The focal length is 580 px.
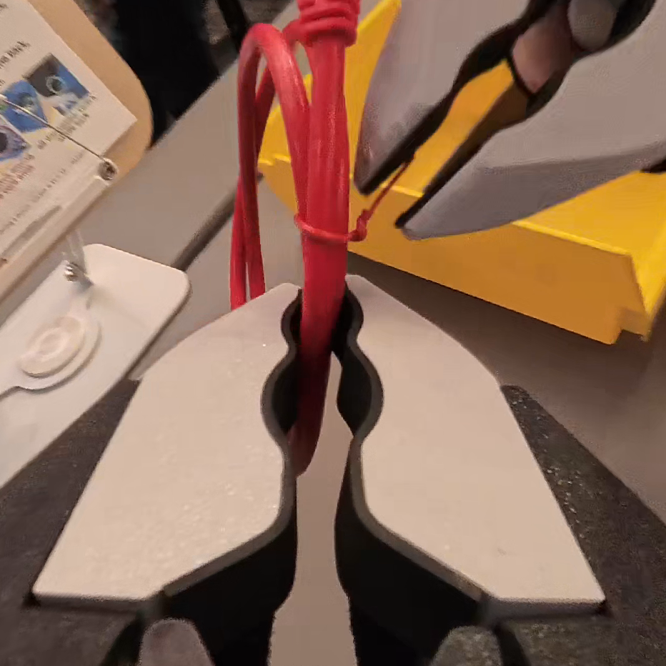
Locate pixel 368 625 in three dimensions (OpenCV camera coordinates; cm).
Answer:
(1.9, 15.7, 31.2)

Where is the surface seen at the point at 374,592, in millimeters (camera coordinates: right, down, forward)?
(5, 32, 73)

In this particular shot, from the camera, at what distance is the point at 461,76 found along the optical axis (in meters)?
0.112

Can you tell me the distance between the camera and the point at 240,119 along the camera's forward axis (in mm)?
148

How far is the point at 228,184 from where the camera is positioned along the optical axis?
58.1 cm

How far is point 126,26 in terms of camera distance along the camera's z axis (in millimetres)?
1396

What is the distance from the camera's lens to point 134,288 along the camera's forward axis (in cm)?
52.3

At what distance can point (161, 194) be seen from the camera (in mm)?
605

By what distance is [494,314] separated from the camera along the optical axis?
40.4 centimetres

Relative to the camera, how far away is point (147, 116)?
42.0cm

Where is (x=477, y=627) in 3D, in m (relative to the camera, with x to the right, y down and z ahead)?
(0.016, 0.032, 0.063)

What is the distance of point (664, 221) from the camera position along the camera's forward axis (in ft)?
1.330

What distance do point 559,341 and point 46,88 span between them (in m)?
0.375
